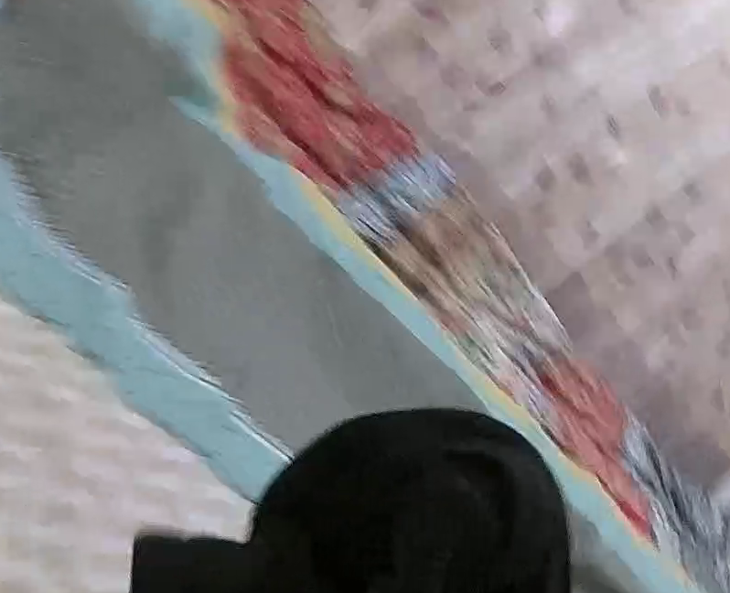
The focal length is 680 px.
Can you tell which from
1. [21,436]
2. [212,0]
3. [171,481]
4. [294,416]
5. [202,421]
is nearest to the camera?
[21,436]

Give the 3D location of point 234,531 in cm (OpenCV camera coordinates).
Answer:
(-8.6, 14.8, 41.5)

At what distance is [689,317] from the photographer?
143.4 centimetres

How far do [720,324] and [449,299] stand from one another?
0.83 metres

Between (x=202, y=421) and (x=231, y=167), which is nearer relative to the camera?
(x=202, y=421)

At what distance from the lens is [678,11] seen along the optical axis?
48.03 inches

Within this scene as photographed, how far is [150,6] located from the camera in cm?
64.1

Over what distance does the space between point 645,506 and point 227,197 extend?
2.651 feet

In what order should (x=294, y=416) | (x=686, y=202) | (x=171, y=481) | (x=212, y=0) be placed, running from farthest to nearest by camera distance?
(x=686, y=202), (x=212, y=0), (x=294, y=416), (x=171, y=481)

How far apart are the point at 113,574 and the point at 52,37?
1.621 ft

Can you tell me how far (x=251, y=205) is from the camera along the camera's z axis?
2.225ft

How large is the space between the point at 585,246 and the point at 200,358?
1060mm

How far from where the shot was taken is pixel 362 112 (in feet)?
3.59

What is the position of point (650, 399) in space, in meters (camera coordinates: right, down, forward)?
(0.679, 0.229, 1.510)

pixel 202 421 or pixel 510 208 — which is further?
pixel 510 208

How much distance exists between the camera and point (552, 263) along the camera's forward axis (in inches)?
56.11

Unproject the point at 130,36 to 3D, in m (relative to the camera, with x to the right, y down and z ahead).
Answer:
(-0.232, -0.265, 0.616)

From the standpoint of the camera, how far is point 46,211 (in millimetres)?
518

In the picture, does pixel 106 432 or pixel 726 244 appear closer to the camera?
pixel 106 432

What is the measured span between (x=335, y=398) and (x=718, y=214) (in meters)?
1.10

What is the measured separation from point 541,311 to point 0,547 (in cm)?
100.6

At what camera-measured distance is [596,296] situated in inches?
56.55

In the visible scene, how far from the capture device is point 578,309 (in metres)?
1.45
